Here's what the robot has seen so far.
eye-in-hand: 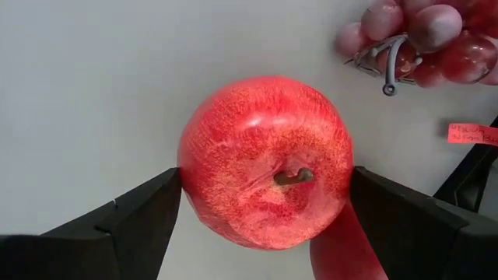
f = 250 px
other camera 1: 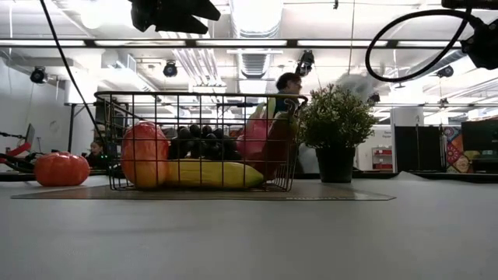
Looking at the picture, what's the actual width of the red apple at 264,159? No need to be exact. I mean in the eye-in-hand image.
7 cm
